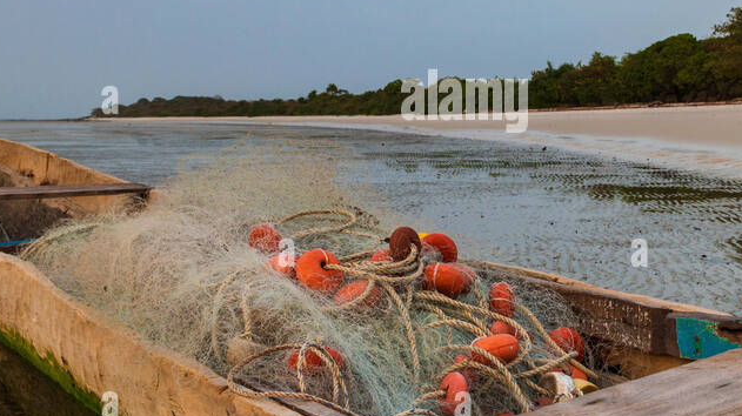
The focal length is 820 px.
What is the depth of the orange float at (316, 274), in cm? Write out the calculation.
Edges: (295, 271), (343, 271)
Physical size ≈ 24.5 cm
Size in the image = 343 − 295 = 48 px
Distance = focal length × physical size ÷ size in the image = 820 × 24.5 ÷ 48 = 418.5 cm
